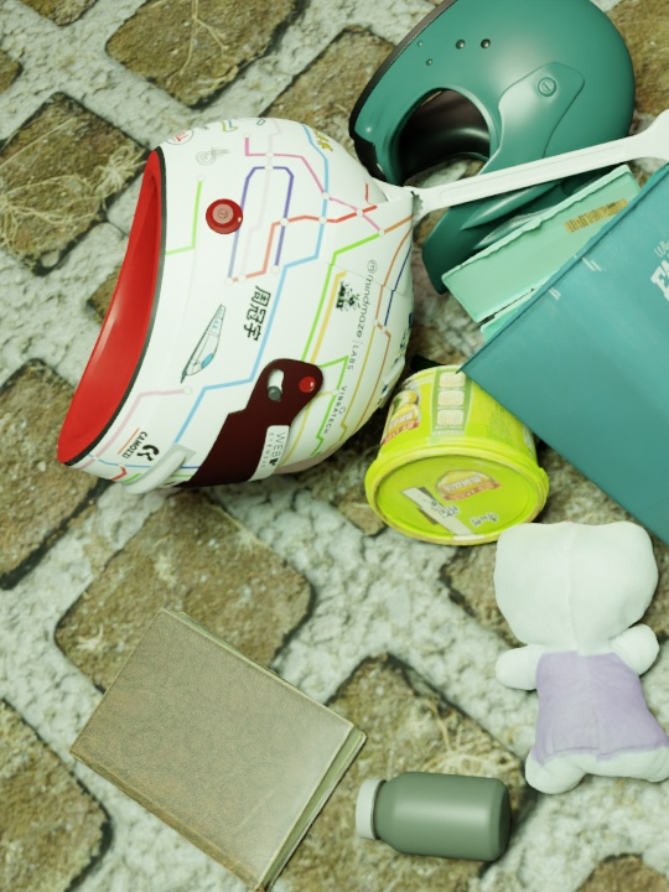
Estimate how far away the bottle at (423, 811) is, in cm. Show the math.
Opposite edges: (355, 808), (511, 822)
Actual size ~ 11.7 cm
Size in pixels = sqrt((511 - 355)**2 + (822 - 808)**2) = 157 px
Focal length ~ 1140 px
Distance from the camera = focal length * actual size / size in pixels = 1140 * 11.7 / 157 = 85.0 cm
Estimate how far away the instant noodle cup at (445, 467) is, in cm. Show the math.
Opposite edges: (363, 481), (549, 481)
Actual size ~ 15.1 cm
Size in pixels = 549 - 363 = 186 px
Distance from the camera = focal length * actual size / size in pixels = 1140 * 15.1 / 186 = 92.5 cm
